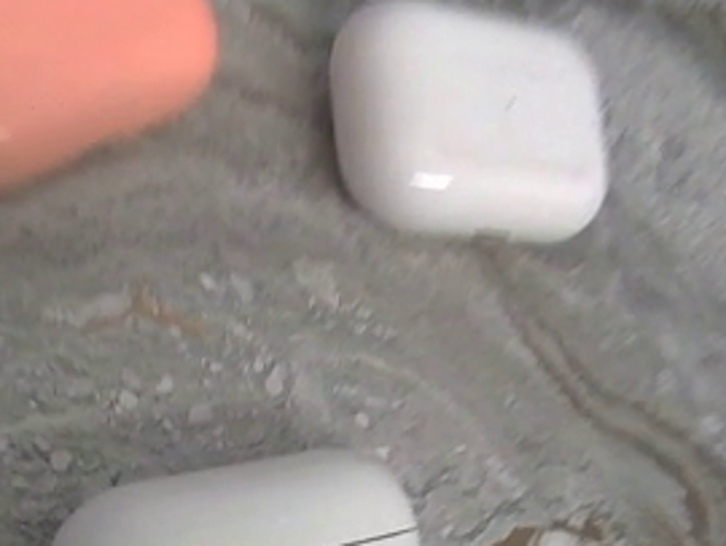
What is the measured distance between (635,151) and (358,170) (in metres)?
0.088

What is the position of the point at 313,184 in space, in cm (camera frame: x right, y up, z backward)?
(-0.9, 1.6, -19.6)

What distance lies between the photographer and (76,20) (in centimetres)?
15.6

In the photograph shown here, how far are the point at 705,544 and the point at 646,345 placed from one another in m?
0.044

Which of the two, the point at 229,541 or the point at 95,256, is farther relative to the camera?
the point at 95,256

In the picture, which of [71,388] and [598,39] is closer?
[71,388]

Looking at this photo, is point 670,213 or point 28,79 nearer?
point 28,79

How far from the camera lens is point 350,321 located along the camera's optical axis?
193 mm

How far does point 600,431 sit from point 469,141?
0.227 feet

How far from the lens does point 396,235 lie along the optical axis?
0.204 m

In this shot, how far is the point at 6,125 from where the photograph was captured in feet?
0.486

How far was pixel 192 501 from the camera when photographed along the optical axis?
147 millimetres

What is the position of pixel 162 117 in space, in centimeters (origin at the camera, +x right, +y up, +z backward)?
(-3.3, 2.5, -17.1)

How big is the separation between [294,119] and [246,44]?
0.016m

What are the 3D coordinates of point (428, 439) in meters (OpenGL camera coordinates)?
(0.012, -0.031, -0.195)

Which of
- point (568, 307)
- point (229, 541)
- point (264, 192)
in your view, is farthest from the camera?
point (568, 307)

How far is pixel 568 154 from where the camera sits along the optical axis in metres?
0.207

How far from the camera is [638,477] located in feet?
0.730

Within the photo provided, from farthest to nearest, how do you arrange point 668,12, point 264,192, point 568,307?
point 668,12, point 568,307, point 264,192

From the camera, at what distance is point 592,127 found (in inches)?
8.39

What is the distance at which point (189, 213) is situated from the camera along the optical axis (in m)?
0.180

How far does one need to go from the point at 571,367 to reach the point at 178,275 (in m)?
0.088

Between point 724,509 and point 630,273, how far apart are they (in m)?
0.055
